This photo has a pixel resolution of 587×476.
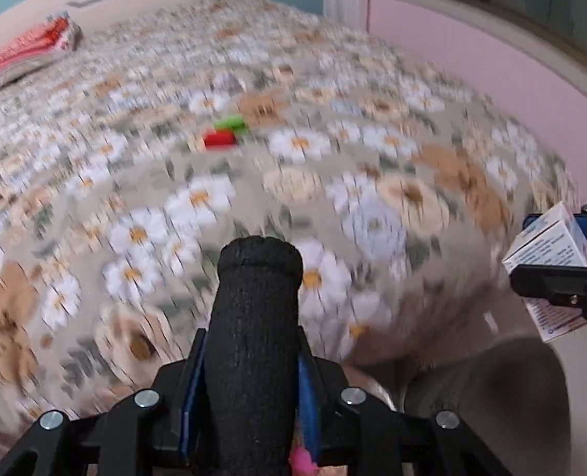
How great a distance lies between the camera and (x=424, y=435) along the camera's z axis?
0.066 m

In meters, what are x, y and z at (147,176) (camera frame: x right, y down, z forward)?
(-0.190, -0.084, 0.384)

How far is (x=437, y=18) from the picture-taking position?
1.224 metres

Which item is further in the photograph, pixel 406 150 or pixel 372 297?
pixel 406 150

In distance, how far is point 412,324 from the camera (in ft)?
1.145

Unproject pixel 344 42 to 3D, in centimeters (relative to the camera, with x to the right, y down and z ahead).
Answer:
(16.7, -57.1, 79.4)

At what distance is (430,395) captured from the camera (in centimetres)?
54.1

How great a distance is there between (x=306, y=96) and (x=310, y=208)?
29.3 cm

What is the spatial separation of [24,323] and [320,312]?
32.5cm

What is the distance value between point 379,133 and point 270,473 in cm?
44.6

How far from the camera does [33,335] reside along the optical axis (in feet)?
0.796

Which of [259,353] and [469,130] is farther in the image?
[469,130]

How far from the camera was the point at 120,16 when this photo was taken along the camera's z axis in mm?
1426

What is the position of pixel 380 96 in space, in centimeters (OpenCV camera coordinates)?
(16.9, -26.6, 54.1)

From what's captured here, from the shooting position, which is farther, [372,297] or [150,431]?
[372,297]

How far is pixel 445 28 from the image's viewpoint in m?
1.214

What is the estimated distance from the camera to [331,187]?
0.348 meters

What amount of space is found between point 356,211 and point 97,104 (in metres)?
0.639

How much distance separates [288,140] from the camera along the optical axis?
0.417 metres

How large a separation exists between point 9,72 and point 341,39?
1708mm

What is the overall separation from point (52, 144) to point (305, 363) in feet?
2.131

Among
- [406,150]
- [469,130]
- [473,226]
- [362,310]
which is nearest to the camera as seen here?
[362,310]

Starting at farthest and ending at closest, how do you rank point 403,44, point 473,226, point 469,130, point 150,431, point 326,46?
point 403,44 → point 326,46 → point 469,130 → point 473,226 → point 150,431
